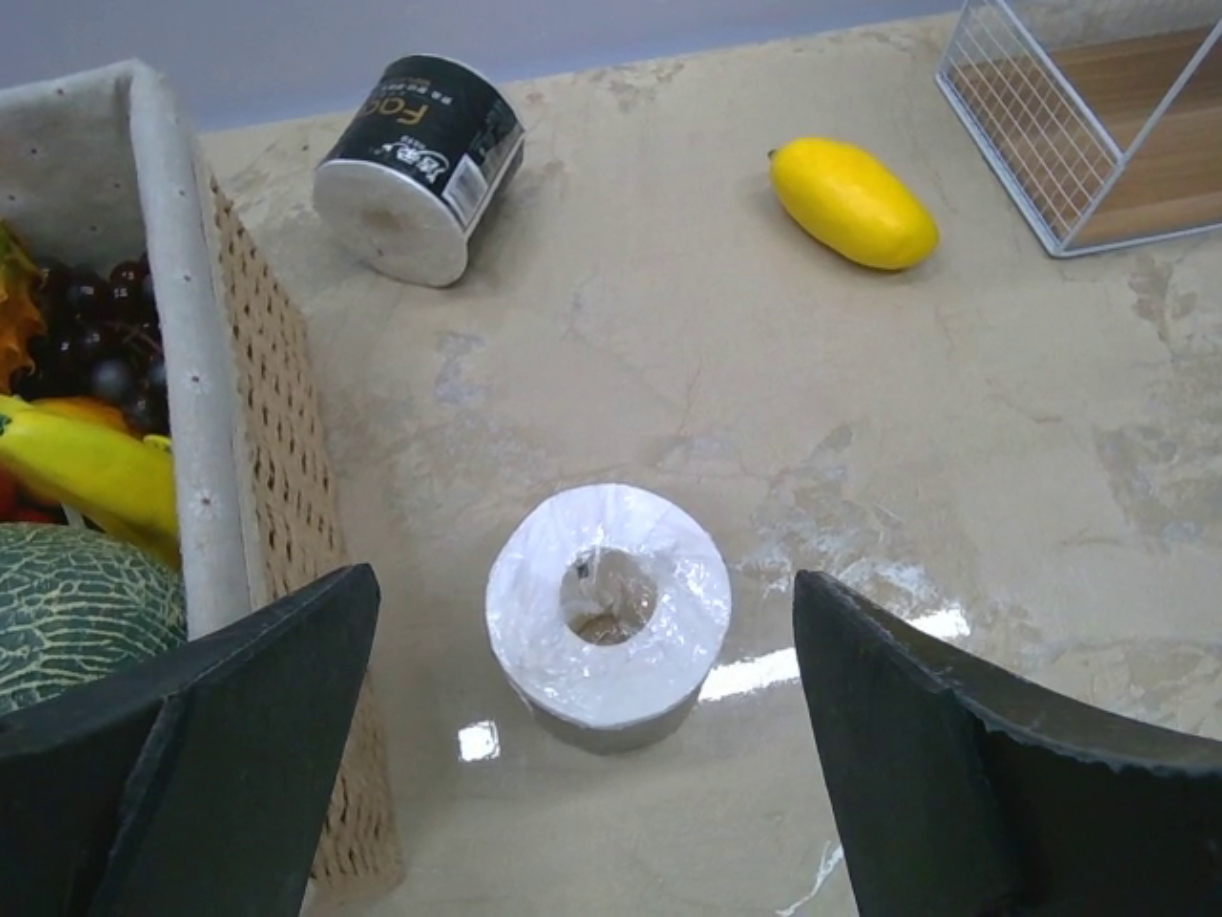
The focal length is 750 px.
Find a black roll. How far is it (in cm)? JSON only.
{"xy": [417, 170], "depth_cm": 41.9}
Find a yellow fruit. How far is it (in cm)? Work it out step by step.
Position in the image: (854, 201)
Endpoints: (782, 148), (923, 261)
Size in the image = √((923 - 782)² + (261 - 148)²) = 181 px
Actual size ≈ 11.9 cm
Depth = focal length × actual size / size in the image = 750 × 11.9 / 181 = 49.3 cm
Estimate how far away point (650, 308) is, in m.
0.491
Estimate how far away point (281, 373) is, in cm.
39.2
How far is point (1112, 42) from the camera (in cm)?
59.8
